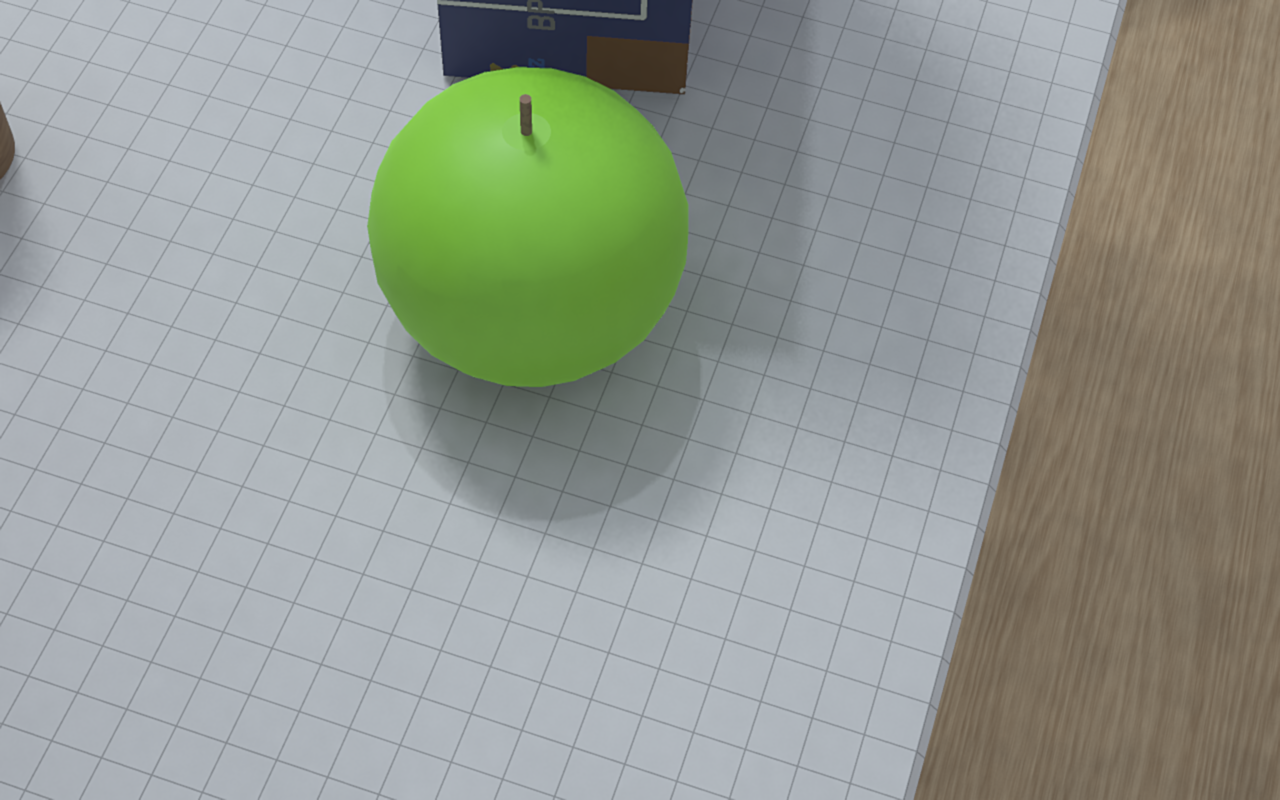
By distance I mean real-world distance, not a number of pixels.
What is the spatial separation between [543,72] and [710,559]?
0.112 meters

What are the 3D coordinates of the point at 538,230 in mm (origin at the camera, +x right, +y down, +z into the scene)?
(-21, -35, 386)

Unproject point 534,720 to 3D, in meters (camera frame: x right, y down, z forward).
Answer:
(-0.022, 0.067, 0.393)

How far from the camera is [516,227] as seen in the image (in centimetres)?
38.6

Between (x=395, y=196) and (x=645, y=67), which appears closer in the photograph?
(x=395, y=196)

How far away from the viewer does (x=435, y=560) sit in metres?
0.412

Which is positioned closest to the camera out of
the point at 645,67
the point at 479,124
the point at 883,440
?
the point at 479,124

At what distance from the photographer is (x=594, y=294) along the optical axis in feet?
1.290

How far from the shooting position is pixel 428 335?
0.406m

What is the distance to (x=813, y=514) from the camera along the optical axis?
16.59 inches

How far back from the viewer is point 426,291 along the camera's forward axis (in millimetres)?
396

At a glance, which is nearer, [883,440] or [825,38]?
[883,440]

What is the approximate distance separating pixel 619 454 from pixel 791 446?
39 mm

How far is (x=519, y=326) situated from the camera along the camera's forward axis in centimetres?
39.4

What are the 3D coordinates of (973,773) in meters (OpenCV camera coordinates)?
(0.205, 0.229, 1.159)

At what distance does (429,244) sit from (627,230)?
0.135ft

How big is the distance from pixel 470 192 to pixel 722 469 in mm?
88

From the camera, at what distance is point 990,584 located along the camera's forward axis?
122.9cm

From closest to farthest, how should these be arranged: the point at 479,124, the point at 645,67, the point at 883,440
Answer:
the point at 479,124 → the point at 883,440 → the point at 645,67

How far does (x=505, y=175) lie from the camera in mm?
388

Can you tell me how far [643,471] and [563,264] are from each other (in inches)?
2.37

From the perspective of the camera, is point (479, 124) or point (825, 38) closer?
point (479, 124)
